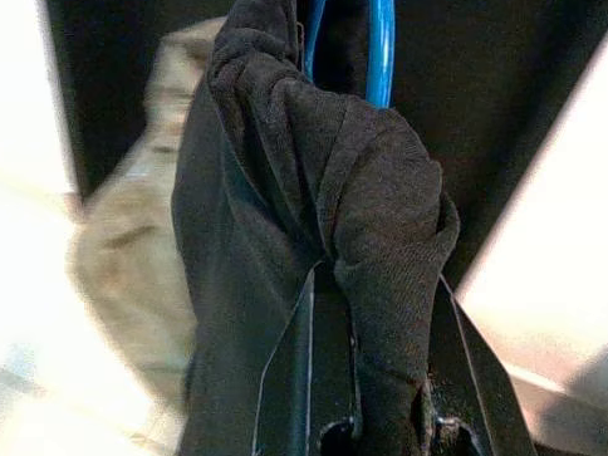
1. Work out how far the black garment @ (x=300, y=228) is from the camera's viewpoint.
~10.2 centimeters
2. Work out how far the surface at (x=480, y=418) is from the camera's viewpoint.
~6.4 centimeters
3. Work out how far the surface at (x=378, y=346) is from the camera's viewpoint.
~6.9 centimeters
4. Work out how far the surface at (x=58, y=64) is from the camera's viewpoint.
~83.9 centimeters
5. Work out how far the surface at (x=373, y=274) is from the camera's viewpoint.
~7.3 centimeters
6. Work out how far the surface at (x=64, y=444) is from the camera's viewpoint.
~80.0 centimeters
